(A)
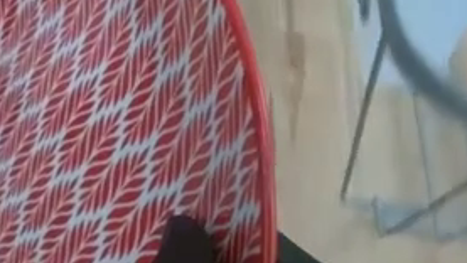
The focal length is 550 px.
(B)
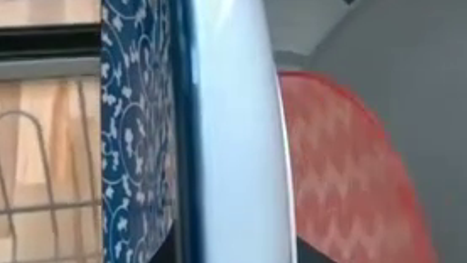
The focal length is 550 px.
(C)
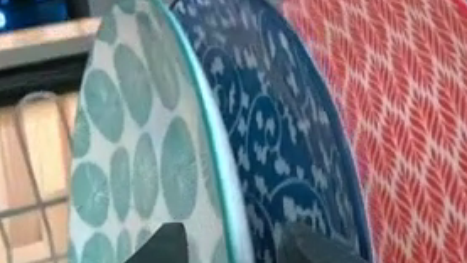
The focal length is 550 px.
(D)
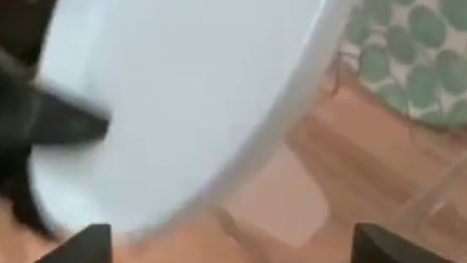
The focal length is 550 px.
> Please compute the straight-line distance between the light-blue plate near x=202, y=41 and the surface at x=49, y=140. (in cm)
8.5cm.
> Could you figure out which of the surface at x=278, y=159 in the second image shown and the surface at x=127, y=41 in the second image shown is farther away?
The surface at x=127, y=41 in the second image shown.
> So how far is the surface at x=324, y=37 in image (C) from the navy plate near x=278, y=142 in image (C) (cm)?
11.6cm.
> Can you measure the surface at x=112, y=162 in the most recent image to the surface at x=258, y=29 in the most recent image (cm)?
8.6cm.
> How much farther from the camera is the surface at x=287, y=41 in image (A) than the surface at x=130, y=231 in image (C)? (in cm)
14.6cm.
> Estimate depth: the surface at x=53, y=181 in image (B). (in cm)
42.0cm.
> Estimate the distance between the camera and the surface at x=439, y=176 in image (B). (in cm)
22.6cm.
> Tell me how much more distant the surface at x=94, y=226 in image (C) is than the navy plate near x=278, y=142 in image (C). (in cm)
9.2cm.
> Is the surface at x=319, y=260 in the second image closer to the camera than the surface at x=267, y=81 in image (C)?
Yep.
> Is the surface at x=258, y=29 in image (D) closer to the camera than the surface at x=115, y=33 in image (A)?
Nope.
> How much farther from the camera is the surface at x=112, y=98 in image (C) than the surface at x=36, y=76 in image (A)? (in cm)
5.7cm.
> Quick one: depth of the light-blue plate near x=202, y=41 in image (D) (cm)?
22.9cm.
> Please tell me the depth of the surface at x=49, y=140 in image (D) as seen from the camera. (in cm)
24.8cm.
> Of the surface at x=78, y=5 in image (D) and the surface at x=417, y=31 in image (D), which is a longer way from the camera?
The surface at x=417, y=31 in image (D).
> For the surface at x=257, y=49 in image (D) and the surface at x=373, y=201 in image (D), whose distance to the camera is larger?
The surface at x=373, y=201 in image (D).
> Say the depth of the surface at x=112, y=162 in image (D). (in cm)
23.4cm.
